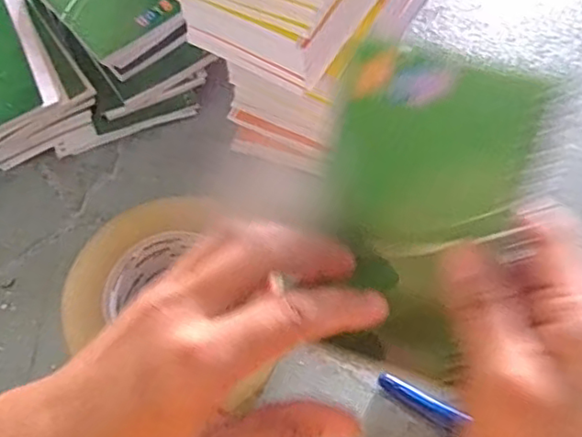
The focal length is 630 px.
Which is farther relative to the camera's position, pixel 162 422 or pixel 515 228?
pixel 515 228

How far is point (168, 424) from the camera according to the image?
0.672 feet

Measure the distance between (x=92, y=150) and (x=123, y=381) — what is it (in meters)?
0.312

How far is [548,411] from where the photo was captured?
0.210 m

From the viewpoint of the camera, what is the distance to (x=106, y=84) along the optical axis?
481 mm

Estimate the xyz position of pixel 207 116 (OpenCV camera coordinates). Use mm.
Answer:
(-63, -78, 479)

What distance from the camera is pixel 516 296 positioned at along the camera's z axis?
23.1 centimetres

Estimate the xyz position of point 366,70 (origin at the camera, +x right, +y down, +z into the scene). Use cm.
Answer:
(2.9, -5.7, 24.3)

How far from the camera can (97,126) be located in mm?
477

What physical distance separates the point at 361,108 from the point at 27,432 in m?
0.171

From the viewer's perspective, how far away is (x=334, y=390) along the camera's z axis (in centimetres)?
38.6

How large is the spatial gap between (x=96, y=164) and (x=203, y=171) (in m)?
0.083

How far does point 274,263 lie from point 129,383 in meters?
0.065

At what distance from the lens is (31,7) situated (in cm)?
52.4

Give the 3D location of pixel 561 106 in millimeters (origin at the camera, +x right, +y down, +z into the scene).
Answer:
(203, -84, 477)

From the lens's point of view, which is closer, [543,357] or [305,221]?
[543,357]

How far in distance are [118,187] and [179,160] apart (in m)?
0.049

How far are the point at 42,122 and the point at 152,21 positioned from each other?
0.372ft

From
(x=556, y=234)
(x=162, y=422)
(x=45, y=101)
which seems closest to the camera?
(x=162, y=422)

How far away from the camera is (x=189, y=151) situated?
47.3 centimetres

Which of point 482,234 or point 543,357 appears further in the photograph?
point 482,234

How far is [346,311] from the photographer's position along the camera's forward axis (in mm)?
225

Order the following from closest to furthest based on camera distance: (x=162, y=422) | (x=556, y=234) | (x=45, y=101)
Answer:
(x=162, y=422), (x=556, y=234), (x=45, y=101)
